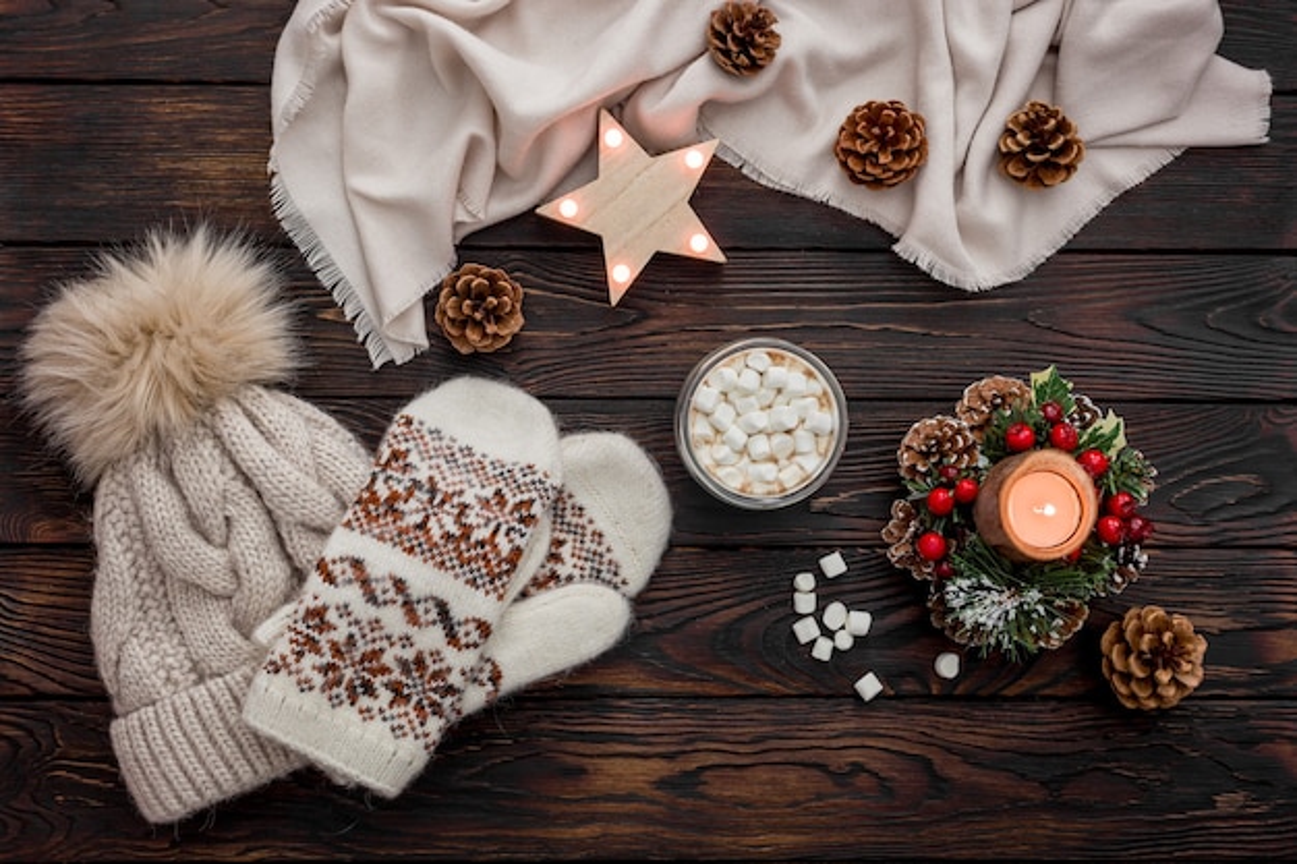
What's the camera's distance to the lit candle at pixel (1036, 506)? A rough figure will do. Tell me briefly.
Along the camera's viewing axis, the lit candle at pixel (1036, 506) is 36 in out.
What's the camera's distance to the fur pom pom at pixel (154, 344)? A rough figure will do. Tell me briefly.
Along the camera's viewing axis, the fur pom pom at pixel (154, 344) is 37 in out.
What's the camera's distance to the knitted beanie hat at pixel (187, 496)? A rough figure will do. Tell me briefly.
Along the camera's viewing axis, the knitted beanie hat at pixel (187, 496) is 37 in out.
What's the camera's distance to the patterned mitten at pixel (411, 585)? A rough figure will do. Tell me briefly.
Along the camera's viewing axis, the patterned mitten at pixel (411, 585) is 37 in out.
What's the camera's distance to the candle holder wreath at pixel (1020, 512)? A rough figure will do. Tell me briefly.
Along the camera's viewing axis, the candle holder wreath at pixel (1020, 512) is 36 in out.
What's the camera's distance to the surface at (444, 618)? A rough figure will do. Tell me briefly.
Along the camera's viewing axis, the surface at (444, 618) is 37 in out.
